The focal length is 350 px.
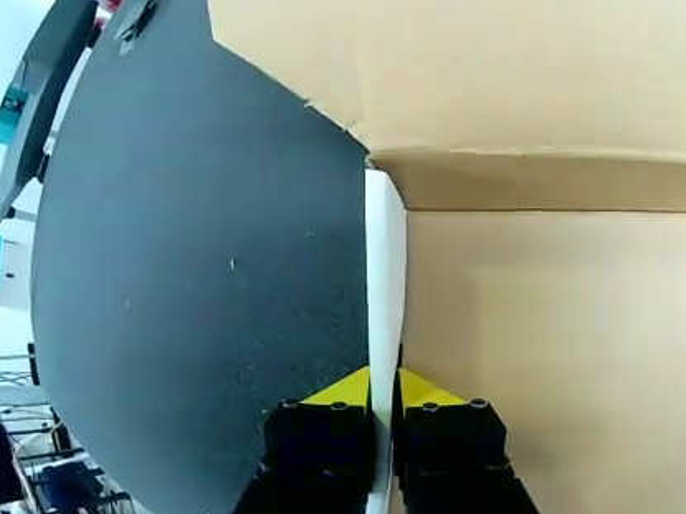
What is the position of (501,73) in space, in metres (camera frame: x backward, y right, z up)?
(-0.055, 0.030, 0.035)

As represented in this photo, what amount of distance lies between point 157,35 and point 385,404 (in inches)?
13.78

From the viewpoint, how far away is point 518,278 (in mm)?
93

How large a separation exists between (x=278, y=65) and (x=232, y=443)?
15.1 cm

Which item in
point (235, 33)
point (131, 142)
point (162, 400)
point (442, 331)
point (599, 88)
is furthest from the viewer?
point (131, 142)

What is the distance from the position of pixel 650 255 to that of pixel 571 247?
0.027 m

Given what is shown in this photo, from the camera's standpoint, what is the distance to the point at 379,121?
0.236ft

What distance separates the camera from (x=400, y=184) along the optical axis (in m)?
0.089

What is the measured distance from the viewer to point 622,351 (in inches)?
2.96

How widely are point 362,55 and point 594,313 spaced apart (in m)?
0.092

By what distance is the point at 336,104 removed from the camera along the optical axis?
7.4 centimetres

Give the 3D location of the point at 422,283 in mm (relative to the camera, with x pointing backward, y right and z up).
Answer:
(-107, 25, -8)

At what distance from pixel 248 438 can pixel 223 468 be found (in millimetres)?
29

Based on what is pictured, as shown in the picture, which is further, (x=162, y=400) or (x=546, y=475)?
(x=162, y=400)

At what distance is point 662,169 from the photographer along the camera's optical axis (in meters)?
0.054

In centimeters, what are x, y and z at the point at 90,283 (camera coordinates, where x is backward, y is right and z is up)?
(-22.5, -20.3, -2.3)

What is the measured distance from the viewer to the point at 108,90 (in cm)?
28.1

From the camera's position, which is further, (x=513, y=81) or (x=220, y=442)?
(x=220, y=442)

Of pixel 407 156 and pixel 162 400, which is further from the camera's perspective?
pixel 162 400

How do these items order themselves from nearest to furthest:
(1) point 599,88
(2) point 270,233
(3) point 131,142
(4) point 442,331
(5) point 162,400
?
(1) point 599,88 → (4) point 442,331 → (2) point 270,233 → (5) point 162,400 → (3) point 131,142

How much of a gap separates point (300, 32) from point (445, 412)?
0.306 feet

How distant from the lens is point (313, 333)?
0.126 m

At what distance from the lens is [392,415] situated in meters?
0.092
